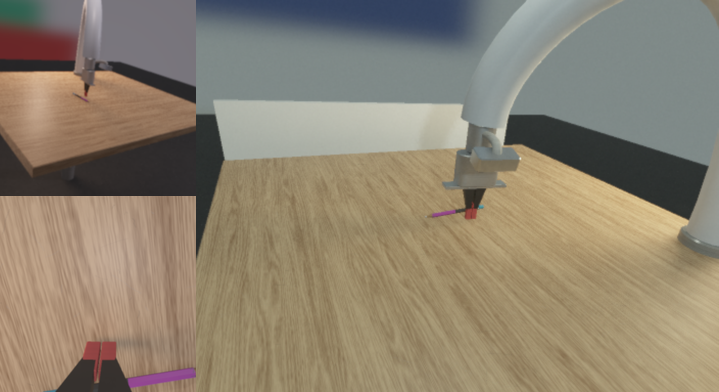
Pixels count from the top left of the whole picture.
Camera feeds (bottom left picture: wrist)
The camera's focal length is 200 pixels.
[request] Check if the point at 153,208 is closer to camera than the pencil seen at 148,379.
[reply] yes
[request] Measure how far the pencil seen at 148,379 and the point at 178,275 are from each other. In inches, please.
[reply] ~3.1 inches
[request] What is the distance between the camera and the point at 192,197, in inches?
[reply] ~4.5 inches
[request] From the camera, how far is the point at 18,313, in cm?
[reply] ~14.5 centimetres
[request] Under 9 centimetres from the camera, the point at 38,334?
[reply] no
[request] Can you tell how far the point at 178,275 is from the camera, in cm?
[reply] ~12.8 centimetres
